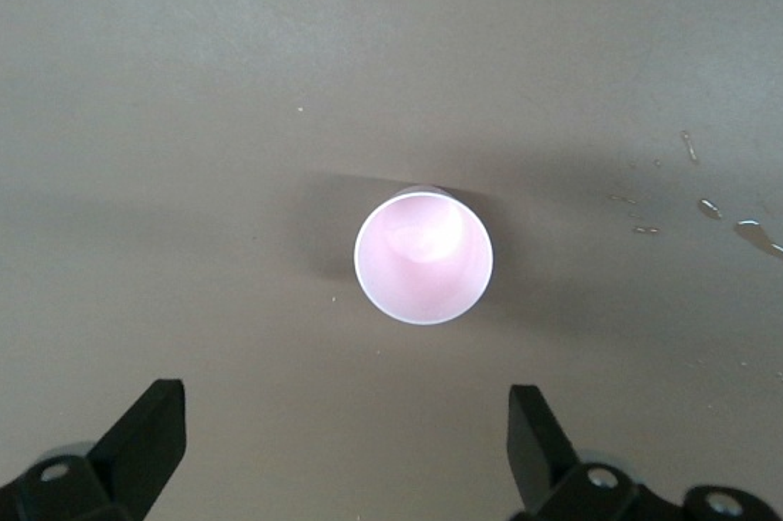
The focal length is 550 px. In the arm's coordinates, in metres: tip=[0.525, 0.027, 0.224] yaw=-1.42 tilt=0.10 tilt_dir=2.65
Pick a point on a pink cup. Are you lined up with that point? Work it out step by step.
Pink cup: at (424, 246)
Going straight down, the gripper lands at: (388, 239)
Error right in the image ≈ 0.025 m
Error up in the image ≈ -0.007 m
Image right, in the arm's axes = (cos(yaw), sin(yaw)) = (cos(-1.42), sin(-1.42)) = (0.150, -0.989)
Image up, in the arm's axes = (-sin(yaw), cos(yaw)) = (0.989, 0.150)
Move = error right × image right + error up × image up = 0.025 × (0.150, -0.989) + (-0.007) × (0.989, 0.150) = (-0.003, -0.026) m
Goal = tip + move = (0.525, 0.027) + (-0.003, -0.026) = (0.522, 0.001) m
Distance to move = √((-0.003)² + (-0.026)²) = 0.026 m
Lined up (within 0.02 m)? 0.026 ≥ 0.02, so no
